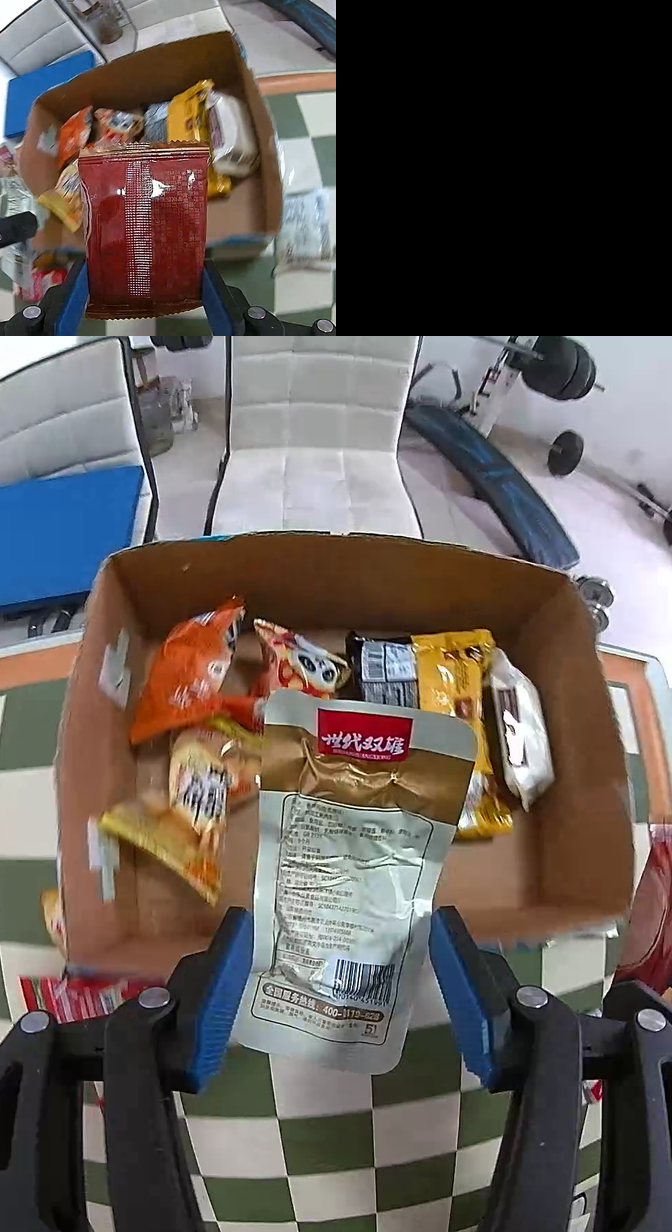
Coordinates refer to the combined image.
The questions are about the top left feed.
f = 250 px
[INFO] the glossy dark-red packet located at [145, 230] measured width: 55 millimetres
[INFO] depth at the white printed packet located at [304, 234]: 228 millimetres
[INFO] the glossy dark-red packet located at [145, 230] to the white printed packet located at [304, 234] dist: 218 millimetres
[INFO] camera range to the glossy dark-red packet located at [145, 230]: 105 millimetres
